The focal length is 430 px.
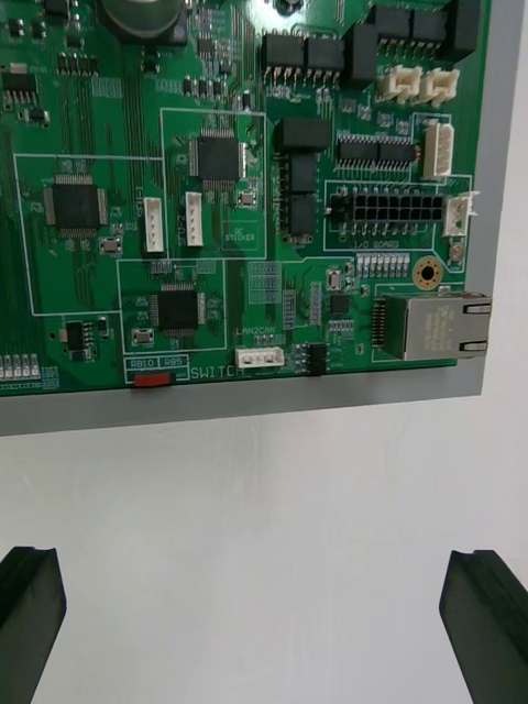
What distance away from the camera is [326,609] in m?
0.292

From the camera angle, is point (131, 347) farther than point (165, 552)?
No

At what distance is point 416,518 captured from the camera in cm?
29.7

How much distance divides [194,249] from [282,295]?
1.01 inches

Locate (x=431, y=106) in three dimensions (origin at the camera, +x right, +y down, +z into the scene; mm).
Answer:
(45, -65, 112)

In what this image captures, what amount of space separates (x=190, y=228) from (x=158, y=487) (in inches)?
7.48

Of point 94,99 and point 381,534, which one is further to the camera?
point 381,534

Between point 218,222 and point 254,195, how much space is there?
0.011 meters

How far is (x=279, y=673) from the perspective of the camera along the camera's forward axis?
0.293 m

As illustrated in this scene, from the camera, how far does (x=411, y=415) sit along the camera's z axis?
28.2cm

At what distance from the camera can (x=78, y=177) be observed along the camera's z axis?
0.326 feet

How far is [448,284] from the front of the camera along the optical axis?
125 mm

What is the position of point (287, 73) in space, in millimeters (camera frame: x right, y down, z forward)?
(7, -67, 102)

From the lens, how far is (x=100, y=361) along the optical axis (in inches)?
4.30

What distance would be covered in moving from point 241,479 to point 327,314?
0.563 feet

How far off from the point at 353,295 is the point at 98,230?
0.068 m

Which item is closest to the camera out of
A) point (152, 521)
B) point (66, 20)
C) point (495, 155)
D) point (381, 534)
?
point (66, 20)

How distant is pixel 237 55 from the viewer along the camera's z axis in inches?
3.95

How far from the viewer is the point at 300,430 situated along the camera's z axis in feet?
0.871

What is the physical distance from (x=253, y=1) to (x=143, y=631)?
0.312 m

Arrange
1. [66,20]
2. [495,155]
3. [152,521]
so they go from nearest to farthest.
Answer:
[66,20] < [495,155] < [152,521]

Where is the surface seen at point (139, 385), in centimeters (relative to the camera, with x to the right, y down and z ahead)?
(-3.0, 0.8, 10.8)

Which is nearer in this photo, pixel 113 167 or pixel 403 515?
pixel 113 167
